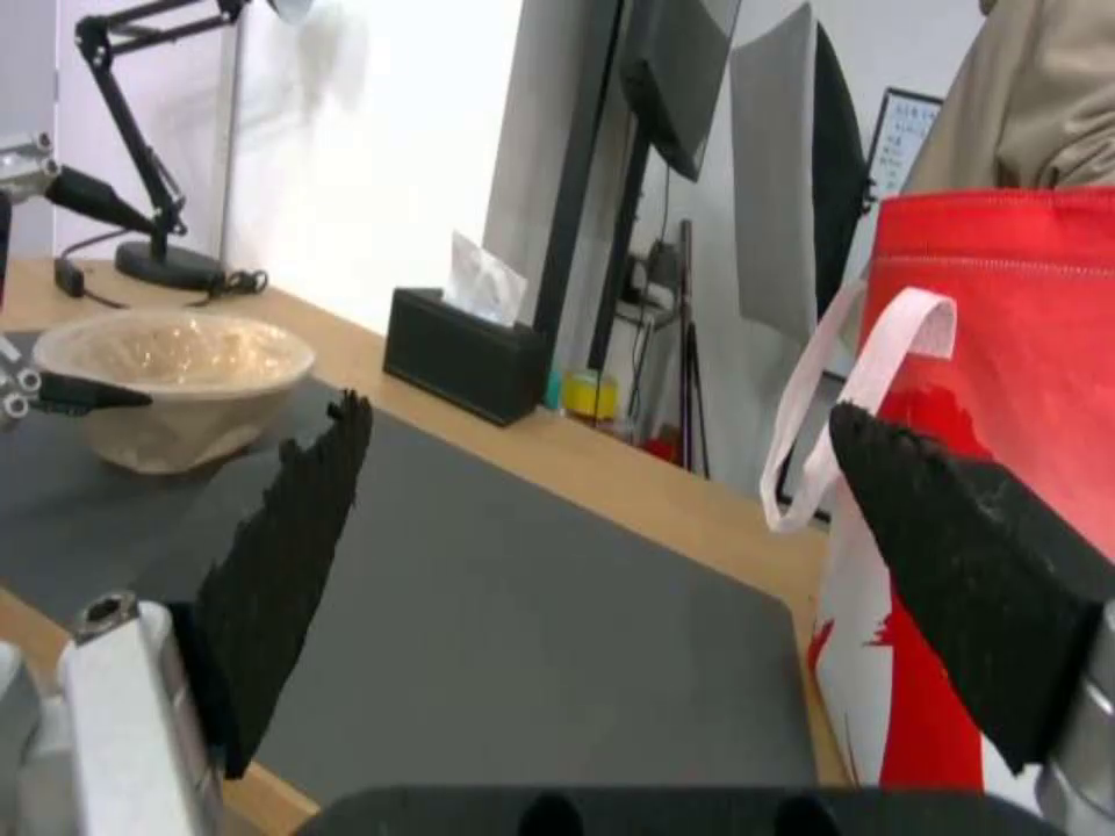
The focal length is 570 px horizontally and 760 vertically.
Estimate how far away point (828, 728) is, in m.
0.428
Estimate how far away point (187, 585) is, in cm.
7.1
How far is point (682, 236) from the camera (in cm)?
284.0
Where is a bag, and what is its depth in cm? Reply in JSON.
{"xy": [988, 317], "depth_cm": 25.2}
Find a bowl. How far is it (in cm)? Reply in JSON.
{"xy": [195, 419], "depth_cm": 41.3}
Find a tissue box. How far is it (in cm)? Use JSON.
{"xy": [486, 367], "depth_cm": 75.8}
